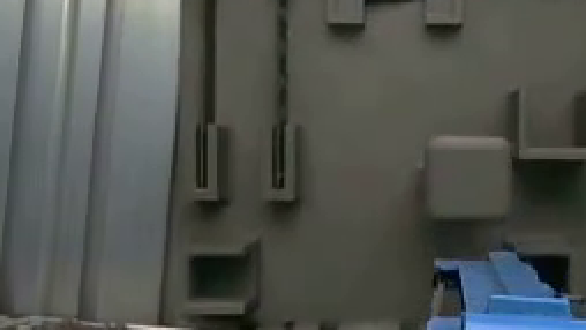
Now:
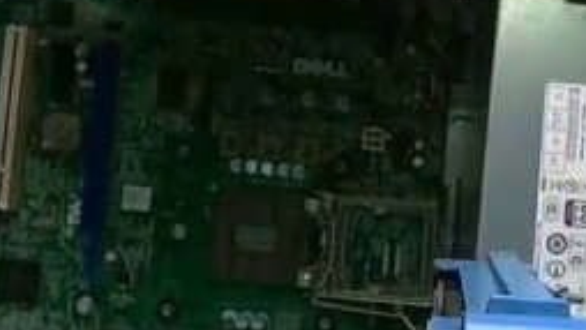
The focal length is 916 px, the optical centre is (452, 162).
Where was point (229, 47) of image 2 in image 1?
out of view
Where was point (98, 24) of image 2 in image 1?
out of view
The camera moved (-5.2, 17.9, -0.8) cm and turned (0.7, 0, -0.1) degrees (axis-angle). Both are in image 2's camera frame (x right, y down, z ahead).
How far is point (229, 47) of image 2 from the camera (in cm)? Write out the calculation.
Same point in image 1: out of view, so can't triangulate
Estimated depth ~ 43.6 cm
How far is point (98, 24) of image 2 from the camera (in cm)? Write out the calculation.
Same point in image 1: out of view, so can't triangulate
Estimated depth ~ 43.4 cm
